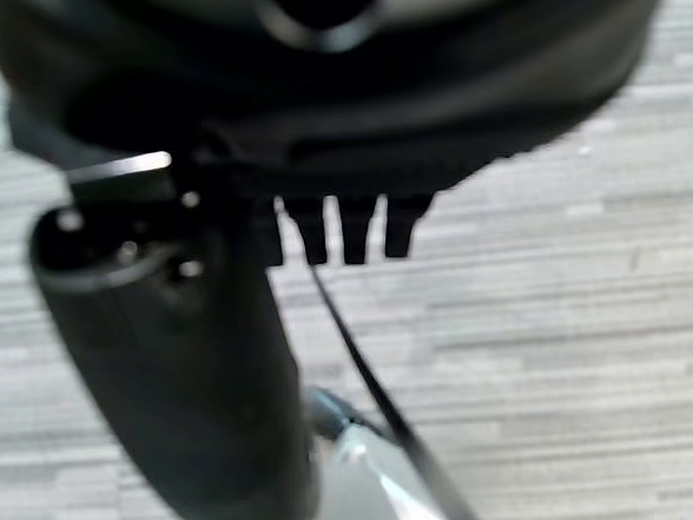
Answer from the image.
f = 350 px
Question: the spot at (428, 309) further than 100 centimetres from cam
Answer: No.

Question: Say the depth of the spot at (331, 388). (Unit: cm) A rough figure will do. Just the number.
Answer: 57

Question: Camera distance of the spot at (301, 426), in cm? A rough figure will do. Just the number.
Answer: 9

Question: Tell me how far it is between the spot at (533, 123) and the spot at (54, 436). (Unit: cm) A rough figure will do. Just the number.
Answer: 84

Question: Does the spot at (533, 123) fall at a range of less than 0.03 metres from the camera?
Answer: No.

